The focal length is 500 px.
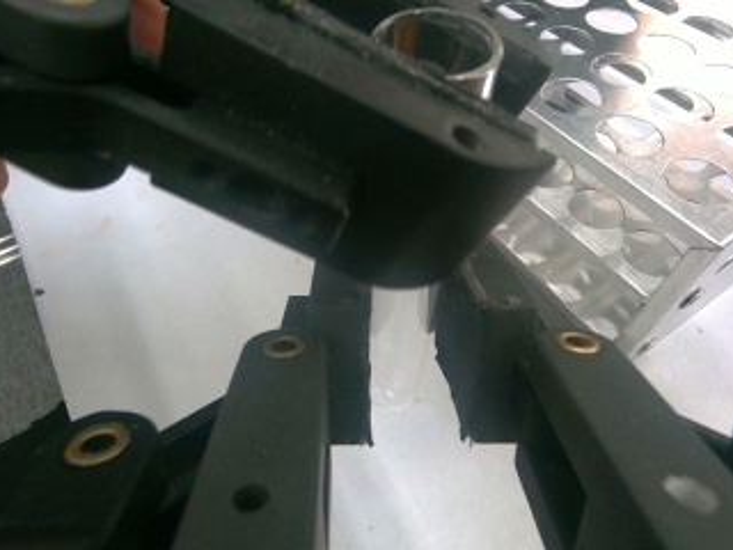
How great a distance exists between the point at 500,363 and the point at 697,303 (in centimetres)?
13.2

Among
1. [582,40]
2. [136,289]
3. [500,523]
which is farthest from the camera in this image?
[136,289]

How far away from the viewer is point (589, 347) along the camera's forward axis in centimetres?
7.4

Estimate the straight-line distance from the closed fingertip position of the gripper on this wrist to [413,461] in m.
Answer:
0.075

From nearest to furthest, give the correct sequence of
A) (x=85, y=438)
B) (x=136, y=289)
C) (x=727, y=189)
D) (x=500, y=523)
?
(x=85, y=438), (x=727, y=189), (x=500, y=523), (x=136, y=289)

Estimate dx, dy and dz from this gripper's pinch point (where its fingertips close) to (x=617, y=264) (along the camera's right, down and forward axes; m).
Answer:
(0.069, -0.010, 0.041)

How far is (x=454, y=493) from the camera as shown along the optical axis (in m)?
0.157

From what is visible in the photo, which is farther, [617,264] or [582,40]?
[582,40]

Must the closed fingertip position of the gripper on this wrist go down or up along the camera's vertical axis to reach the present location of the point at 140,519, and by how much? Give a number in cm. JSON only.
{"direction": "down", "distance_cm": 2.0}

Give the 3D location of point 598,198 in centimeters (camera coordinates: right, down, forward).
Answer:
(7.2, -2.4, 15.3)

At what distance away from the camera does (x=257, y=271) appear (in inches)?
8.34

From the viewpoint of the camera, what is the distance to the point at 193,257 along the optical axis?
0.713 feet

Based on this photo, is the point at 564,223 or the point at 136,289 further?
the point at 136,289

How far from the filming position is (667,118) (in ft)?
0.486

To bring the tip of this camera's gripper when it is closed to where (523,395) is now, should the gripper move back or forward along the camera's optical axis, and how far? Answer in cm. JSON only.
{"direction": "back", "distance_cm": 3.4}

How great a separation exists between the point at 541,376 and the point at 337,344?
0.030 metres

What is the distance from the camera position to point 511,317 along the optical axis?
7.5cm

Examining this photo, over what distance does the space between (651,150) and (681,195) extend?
18 mm

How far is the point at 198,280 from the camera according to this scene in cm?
21.0

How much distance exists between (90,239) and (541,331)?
0.215 m

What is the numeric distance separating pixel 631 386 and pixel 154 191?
0.232 metres

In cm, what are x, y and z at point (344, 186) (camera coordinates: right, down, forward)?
(-0.3, -1.1, 6.1)

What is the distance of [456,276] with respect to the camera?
0.088m

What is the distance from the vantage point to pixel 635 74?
0.162 meters

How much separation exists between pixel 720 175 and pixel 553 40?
0.249 ft

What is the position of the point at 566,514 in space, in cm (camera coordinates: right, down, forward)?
(2.6, 3.2, 6.5)

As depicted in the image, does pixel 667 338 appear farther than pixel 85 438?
Yes
